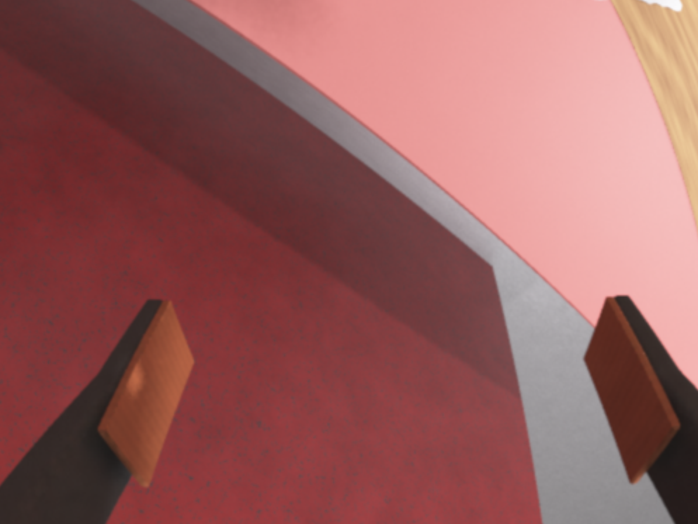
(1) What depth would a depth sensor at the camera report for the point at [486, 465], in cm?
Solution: The z-distance from the camera to the point at [486, 465] is 63.0 centimetres.
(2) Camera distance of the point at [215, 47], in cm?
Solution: In this image, the depth of the point at [215, 47] is roughly 92.8 centimetres.
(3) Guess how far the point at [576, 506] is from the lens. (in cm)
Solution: The point at [576, 506] sits 210.6 centimetres from the camera.
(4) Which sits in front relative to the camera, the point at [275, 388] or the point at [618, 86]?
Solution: Between the point at [275, 388] and the point at [618, 86], the one more in the foreground is the point at [618, 86].
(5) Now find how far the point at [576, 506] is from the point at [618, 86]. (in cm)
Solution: The segment joining the point at [618, 86] and the point at [576, 506] has a length of 271.9 centimetres.
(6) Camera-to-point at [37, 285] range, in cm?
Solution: The point at [37, 285] appears at a camera distance of 36.9 centimetres.
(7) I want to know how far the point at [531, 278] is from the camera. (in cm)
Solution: Relative to the camera, the point at [531, 278] sits at a depth of 121.2 centimetres.
